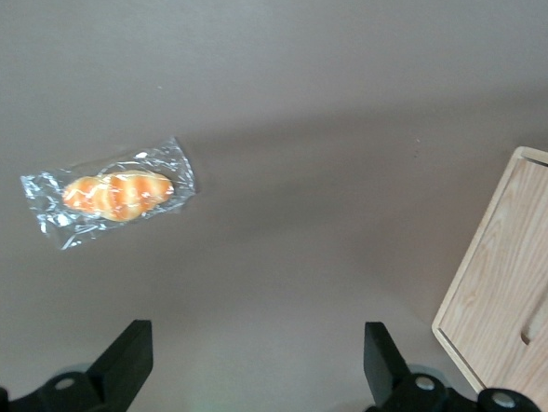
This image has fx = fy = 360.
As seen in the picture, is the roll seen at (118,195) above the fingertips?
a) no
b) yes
b)
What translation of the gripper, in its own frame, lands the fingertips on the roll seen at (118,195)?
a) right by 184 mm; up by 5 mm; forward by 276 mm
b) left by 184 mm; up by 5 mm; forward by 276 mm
b)
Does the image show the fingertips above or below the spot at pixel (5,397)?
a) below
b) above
b)
